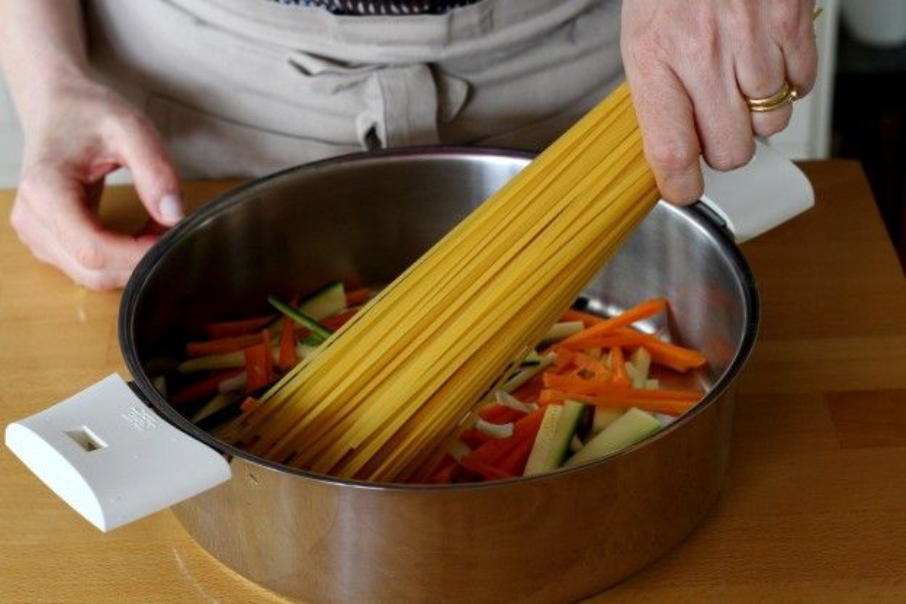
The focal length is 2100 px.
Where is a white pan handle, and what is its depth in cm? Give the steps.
Pixel: (757, 193)
Endpoints: (702, 202), (810, 183)
Apparent span = √((810 - 702)² + (202 - 183)²) = 110 px
Actual span ≈ 4.4 cm
Distance = focal length · actual span / apparent span = 2100 · 4.4 / 110 = 84.0 cm
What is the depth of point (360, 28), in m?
0.93
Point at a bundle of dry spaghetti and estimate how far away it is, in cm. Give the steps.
Pixel: (459, 311)
Endpoints: (294, 465), (639, 143)
Apparent span = √((639 - 294)² + (465 - 143)²) = 472 px
Actual span ≈ 17.2 cm
Distance = focal length · actual span / apparent span = 2100 · 17.2 / 472 = 76.5 cm
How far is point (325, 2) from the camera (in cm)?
92.9
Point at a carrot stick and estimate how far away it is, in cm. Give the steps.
Pixel: (625, 401)
Endpoints: (540, 395), (694, 405)
Apparent span = √((694 - 540)² + (405 - 395)²) = 154 px
Actual span ≈ 6.0 cm
Distance = focal length · actual span / apparent span = 2100 · 6.0 / 154 = 81.8 cm
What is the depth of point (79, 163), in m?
0.91
